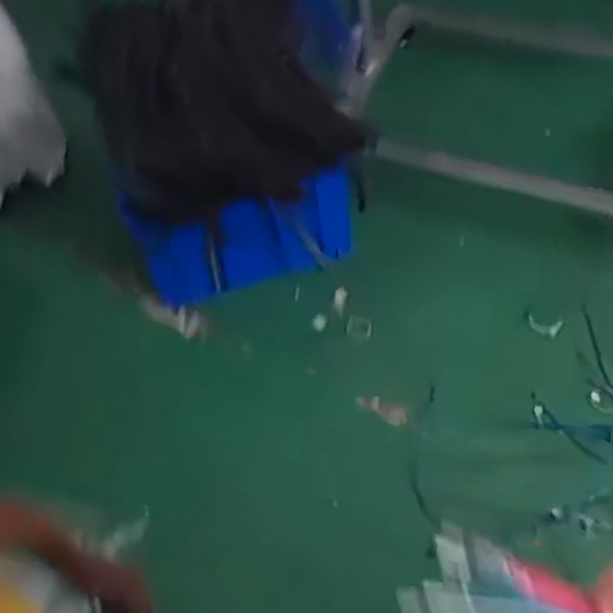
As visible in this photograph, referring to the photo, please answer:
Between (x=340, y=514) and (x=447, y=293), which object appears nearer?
(x=340, y=514)

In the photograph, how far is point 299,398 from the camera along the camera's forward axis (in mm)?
1381

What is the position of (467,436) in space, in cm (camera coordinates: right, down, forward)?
(28.0, 22.7, 140.0)

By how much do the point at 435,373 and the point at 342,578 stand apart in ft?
1.488

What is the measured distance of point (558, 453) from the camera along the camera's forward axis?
1.379 metres

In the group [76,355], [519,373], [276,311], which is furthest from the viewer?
[276,311]

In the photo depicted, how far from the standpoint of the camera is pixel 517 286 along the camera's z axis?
1.599 metres

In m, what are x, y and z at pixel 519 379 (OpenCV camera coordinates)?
(0.392, 0.136, 1.482)

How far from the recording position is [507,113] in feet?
6.201

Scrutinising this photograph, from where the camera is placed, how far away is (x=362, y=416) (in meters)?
1.393

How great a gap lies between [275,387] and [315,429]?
0.344ft

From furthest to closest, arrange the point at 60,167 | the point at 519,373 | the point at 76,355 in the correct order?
the point at 60,167, the point at 519,373, the point at 76,355

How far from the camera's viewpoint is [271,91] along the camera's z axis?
156.8cm

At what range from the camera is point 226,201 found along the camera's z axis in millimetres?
1462

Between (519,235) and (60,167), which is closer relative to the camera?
(519,235)

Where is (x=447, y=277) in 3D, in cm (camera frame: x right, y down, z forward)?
(28.7, -5.8, 163.5)

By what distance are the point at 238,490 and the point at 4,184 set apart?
3.201 ft

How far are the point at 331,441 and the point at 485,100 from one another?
3.298 feet

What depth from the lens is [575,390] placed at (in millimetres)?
1451

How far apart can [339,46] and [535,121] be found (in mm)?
495

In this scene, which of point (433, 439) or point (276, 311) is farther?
point (276, 311)

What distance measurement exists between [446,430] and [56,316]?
0.688 metres

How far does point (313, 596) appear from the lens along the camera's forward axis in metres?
1.291
